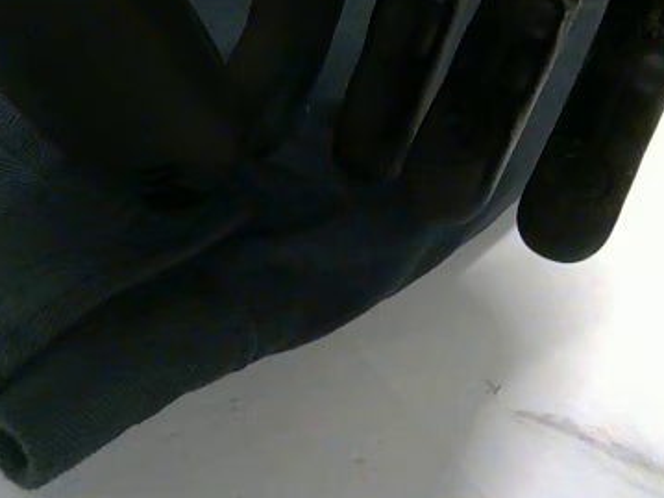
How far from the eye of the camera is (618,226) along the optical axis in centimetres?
23.0

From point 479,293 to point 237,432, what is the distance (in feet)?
0.25

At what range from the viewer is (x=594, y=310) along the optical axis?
18.6cm

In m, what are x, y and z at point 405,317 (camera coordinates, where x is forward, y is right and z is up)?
(0.152, 0.015, -0.014)

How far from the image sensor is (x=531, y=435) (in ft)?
0.46

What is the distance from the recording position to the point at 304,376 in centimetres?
12.9

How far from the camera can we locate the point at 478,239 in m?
0.19

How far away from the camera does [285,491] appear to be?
0.11m

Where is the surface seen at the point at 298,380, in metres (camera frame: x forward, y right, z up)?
(0.128, -0.006, -0.023)

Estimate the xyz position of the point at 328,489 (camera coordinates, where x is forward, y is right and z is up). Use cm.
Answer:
(11.3, -0.1, -3.7)

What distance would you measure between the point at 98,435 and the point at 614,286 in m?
0.15

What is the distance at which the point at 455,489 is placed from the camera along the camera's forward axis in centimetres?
12.3

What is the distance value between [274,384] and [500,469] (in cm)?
4.4

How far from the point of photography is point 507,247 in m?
0.19

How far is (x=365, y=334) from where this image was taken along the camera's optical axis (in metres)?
0.14
